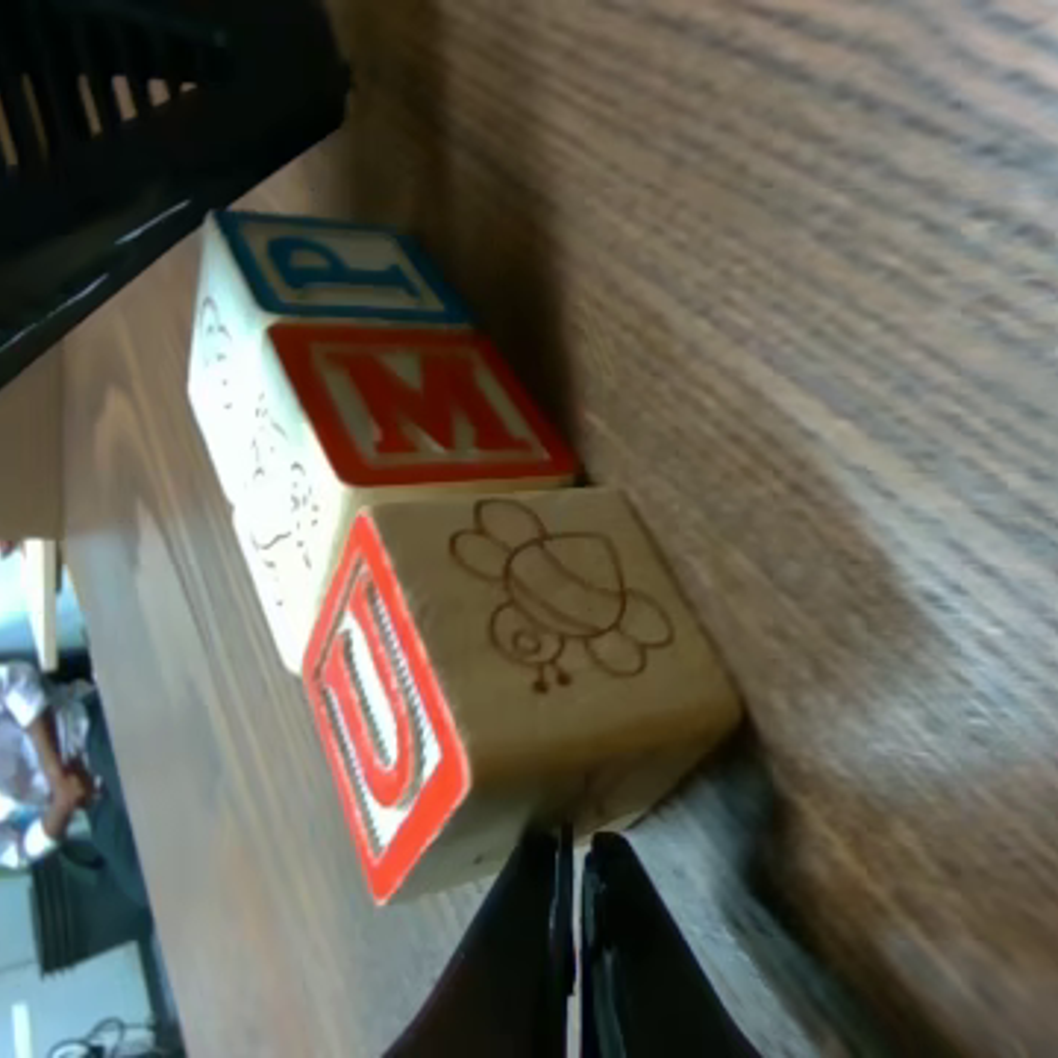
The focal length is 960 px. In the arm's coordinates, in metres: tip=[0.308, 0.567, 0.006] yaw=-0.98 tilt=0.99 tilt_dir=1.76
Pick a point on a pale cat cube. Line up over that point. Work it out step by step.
Pale cat cube: pixel (515, 680)
Spot straight below the gripper: (673, 844)
Error right in the image ≈ 0.004 m
Error up in the image ≈ 0.022 m
Image right, in the arm's axes = (cos(yaw), sin(yaw)) = (cos(-0.98), sin(-0.98)) = (0.557, -0.830)
Image up, in the arm's axes = (-sin(yaw), cos(yaw)) = (0.830, 0.557)
Move = error right × image right + error up × image up = 0.004 × (0.557, -0.830) + 0.022 × (0.830, 0.557) = (0.020, 0.009) m
New position = tip + move = (0.308, 0.567) + (0.020, 0.009) = (0.328, 0.576) m
Length of the move = √(0.020² + 0.009²) = 0.022 m
Lined up before the move (within 0.02 m)? 0.022 ≥ 0.02, so no
